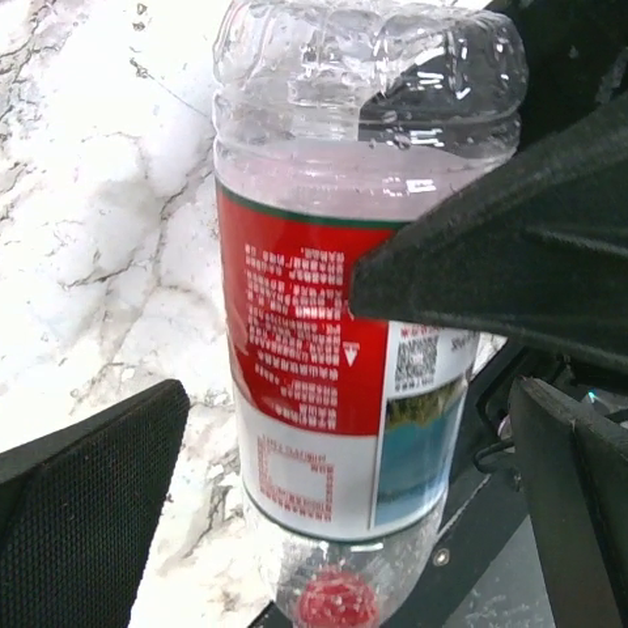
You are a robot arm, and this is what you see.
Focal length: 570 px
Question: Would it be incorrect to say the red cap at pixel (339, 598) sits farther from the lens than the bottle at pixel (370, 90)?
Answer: no

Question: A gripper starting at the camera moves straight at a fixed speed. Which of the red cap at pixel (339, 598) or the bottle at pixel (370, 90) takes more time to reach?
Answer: the red cap

